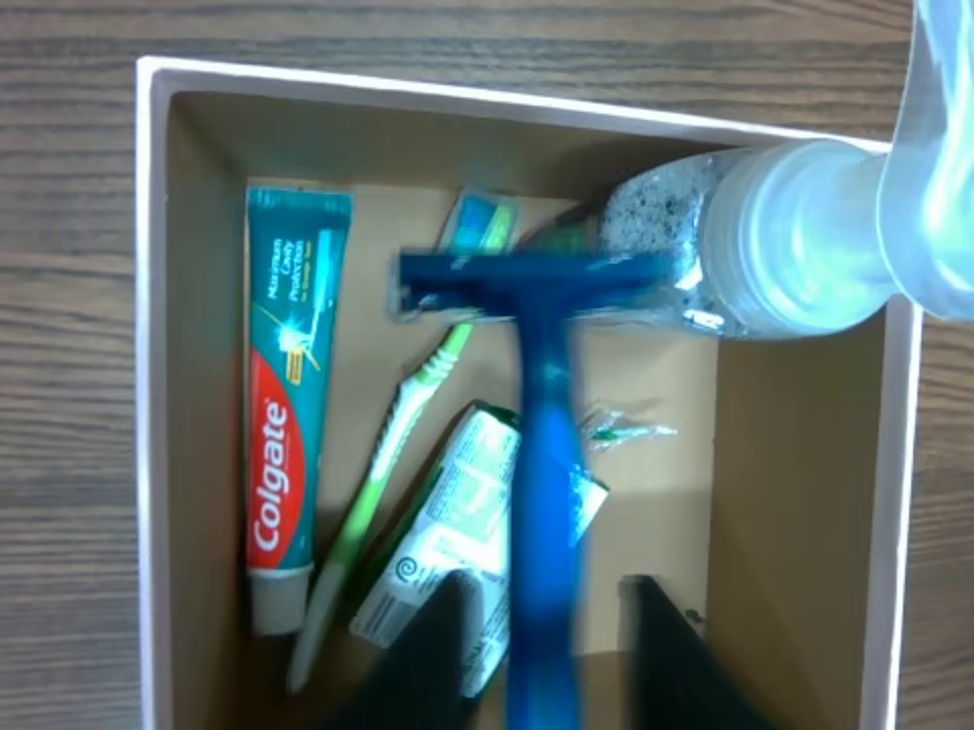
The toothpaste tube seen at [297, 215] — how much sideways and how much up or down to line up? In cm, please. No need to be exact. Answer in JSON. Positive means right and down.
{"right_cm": -8, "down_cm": -2}
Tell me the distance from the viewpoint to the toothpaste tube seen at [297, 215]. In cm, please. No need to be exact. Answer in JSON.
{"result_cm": 21}
